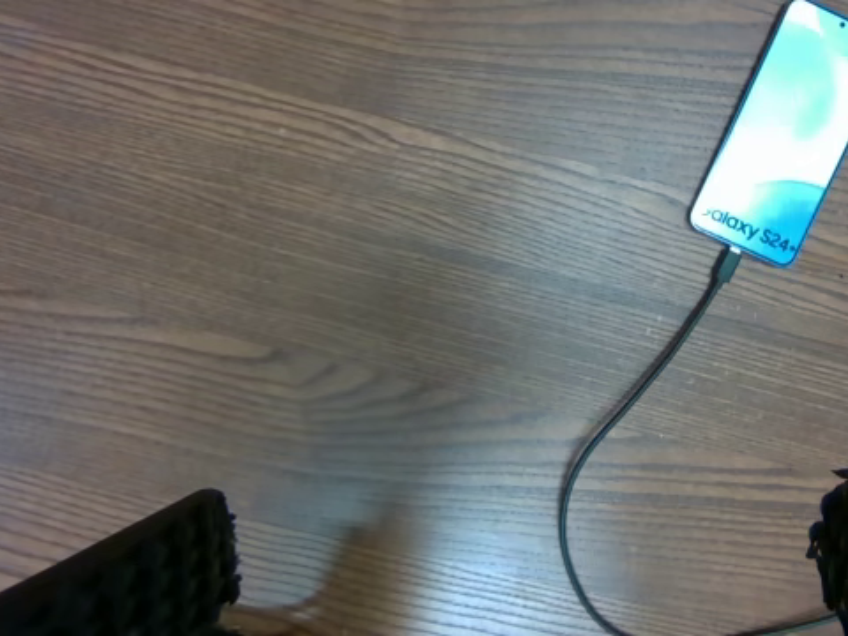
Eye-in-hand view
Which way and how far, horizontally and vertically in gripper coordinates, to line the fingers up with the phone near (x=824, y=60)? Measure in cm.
The gripper should go 19.8 cm to the right and 6.1 cm up.
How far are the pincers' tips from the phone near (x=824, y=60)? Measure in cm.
38.5 cm from the fingertips.
